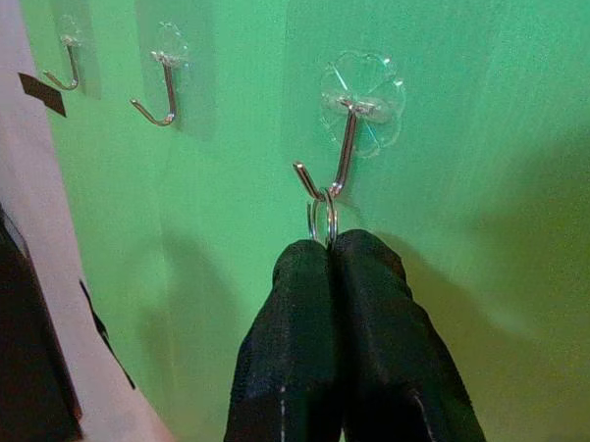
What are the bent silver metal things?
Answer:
They are hooks mounted on clear backings.
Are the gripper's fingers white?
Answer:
No, they are black.
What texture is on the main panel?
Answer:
Faint parallel lines
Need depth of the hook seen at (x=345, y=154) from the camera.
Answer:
Approximately 4.1 inches.
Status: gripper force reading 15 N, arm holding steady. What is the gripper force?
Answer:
15 N
